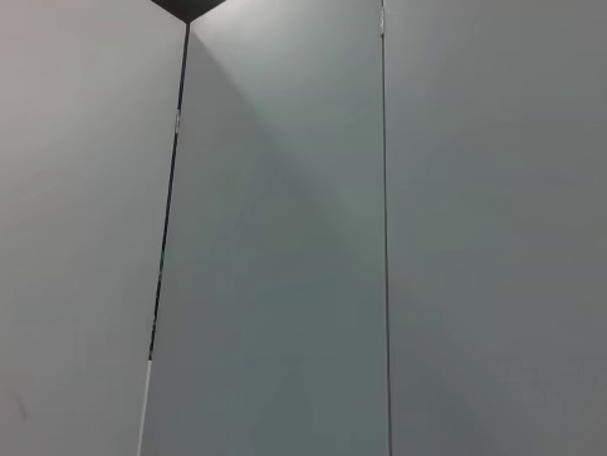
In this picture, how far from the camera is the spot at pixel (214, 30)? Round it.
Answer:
112 cm
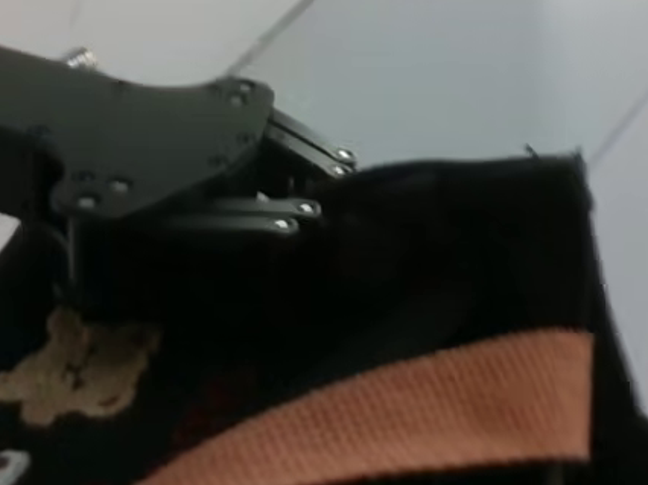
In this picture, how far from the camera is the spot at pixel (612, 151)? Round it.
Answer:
68 cm
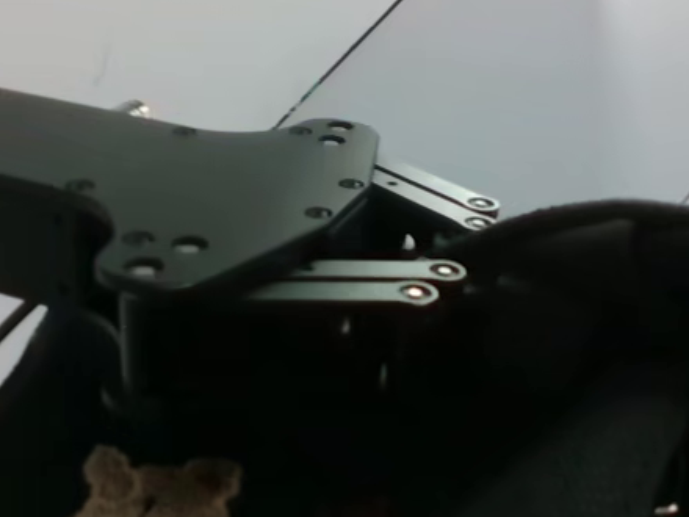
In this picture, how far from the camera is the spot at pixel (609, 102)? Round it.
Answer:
73 cm
